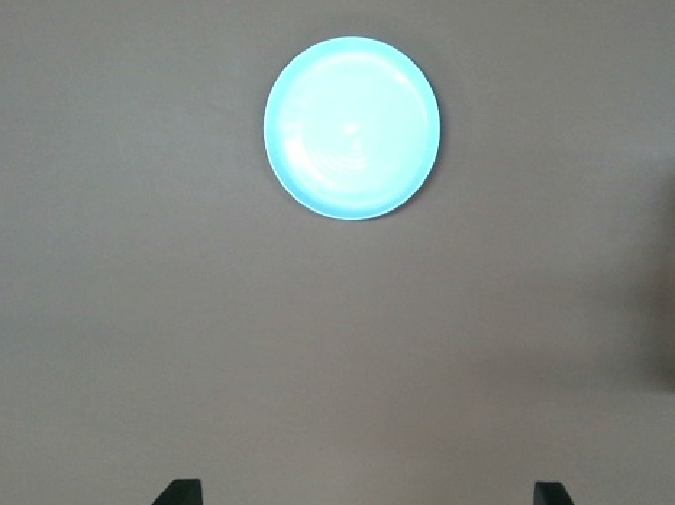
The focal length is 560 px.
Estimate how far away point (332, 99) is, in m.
0.59
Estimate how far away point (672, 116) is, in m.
0.58
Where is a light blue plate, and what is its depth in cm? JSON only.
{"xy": [351, 120], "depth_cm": 59.4}
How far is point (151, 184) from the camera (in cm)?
62.4
